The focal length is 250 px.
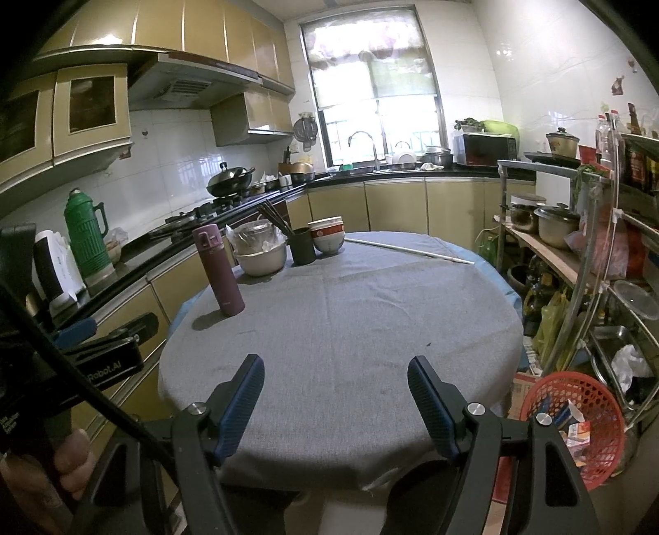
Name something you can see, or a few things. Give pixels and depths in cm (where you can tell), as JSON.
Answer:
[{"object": "grey tablecloth", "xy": [350, 312], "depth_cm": 51.7}, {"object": "red plastic basket", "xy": [572, 424]}]

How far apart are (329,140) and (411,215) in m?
1.189

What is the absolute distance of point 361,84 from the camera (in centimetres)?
174.2

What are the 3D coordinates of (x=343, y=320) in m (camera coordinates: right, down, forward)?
(0.020, 0.061, 0.499)

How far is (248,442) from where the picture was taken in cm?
28.2

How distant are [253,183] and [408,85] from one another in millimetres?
1650

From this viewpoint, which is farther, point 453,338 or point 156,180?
point 156,180

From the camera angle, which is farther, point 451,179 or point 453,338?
point 451,179

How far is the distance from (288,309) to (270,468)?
36.0cm

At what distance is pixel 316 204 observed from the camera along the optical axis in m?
1.824

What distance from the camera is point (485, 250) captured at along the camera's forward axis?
1537 millimetres

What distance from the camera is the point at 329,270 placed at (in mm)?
718

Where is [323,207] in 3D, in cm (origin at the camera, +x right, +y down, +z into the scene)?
(-7.4, -61.4, 182.5)

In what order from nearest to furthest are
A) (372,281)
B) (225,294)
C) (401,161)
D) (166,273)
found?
(225,294) → (372,281) → (166,273) → (401,161)

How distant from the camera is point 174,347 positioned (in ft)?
1.609

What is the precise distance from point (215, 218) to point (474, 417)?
43.84 inches

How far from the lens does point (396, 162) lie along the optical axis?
1.621m

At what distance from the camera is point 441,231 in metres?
1.657
